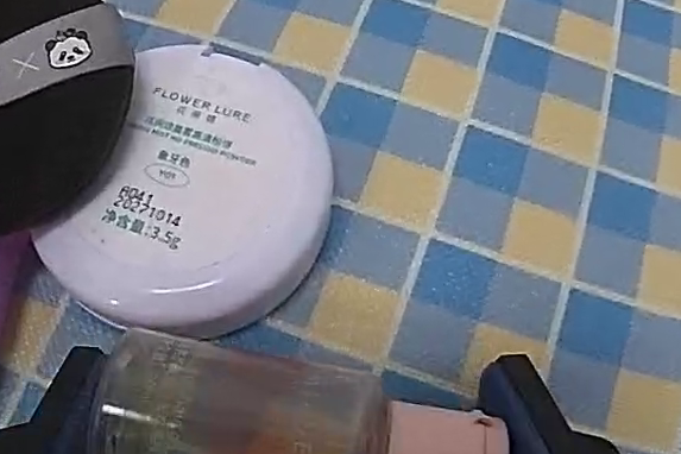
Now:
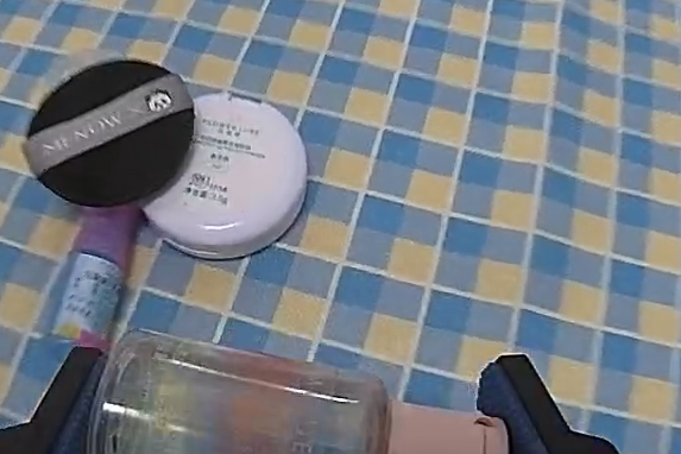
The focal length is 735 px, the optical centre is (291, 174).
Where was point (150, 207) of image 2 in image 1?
[43, 242]
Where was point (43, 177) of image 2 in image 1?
out of view
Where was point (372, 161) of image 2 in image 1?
[446, 179]
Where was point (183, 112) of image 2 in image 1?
[110, 71]
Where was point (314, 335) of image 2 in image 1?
out of view
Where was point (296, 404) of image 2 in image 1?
moved
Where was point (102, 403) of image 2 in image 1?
on the gripper
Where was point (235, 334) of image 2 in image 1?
out of view
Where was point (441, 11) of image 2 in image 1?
out of view
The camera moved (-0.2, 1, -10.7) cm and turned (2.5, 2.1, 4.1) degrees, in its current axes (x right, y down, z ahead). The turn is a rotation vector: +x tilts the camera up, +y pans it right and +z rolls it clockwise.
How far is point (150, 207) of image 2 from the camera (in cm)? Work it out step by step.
Same point in image 1: (43, 242)
Lens distortion: too large to triangulate
Depth ~ 22.6 cm
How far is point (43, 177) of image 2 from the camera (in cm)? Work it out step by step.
Same point in image 1: out of view, so can't triangulate
Depth ~ 21.9 cm
